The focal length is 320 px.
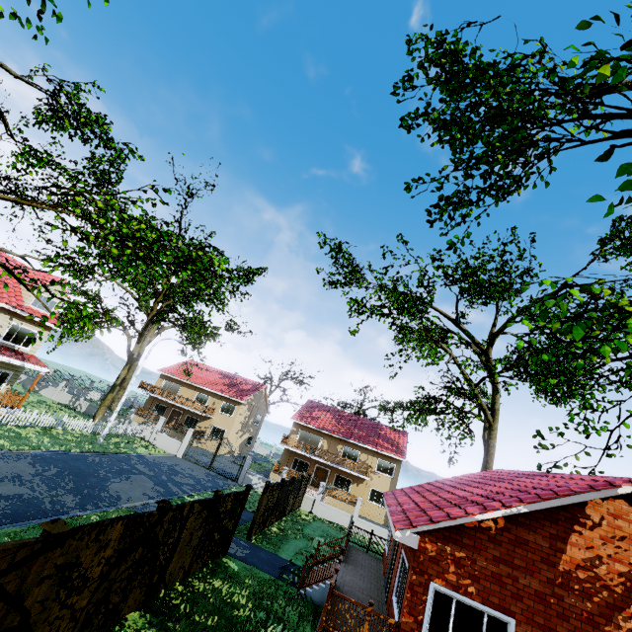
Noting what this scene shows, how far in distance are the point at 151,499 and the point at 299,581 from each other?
29.7ft

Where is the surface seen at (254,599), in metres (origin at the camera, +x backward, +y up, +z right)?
(-9.92, -8.91, -1.94)

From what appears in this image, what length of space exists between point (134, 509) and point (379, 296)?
19.5 metres

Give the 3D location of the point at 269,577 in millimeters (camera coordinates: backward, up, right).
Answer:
(-11977, -9899, -1778)

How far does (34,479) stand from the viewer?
44.0ft

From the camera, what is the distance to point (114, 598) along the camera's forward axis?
702 centimetres

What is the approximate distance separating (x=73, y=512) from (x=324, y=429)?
27333mm

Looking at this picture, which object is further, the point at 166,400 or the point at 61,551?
the point at 166,400

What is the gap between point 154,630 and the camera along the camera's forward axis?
7426 mm

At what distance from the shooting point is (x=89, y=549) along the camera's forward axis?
6.00m

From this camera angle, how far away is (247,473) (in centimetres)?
2709

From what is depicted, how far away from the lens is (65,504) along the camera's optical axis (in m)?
12.3

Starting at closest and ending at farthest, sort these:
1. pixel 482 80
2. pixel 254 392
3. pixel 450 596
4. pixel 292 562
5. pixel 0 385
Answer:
pixel 482 80
pixel 450 596
pixel 292 562
pixel 0 385
pixel 254 392

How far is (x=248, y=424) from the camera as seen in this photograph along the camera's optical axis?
43562 mm

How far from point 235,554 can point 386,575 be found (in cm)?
627

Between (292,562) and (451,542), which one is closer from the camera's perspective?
(451,542)

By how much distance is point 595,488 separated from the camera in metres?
8.33

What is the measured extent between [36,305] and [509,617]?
29.1 m

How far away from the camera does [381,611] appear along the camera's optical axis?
10.7m

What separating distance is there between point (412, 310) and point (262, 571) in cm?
1817

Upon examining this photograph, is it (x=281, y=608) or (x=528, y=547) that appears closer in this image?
(x=528, y=547)

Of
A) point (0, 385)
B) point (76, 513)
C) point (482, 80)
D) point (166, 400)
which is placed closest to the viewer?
point (482, 80)

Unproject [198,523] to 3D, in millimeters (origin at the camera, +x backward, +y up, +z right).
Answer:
(-9922, -6527, -3674)
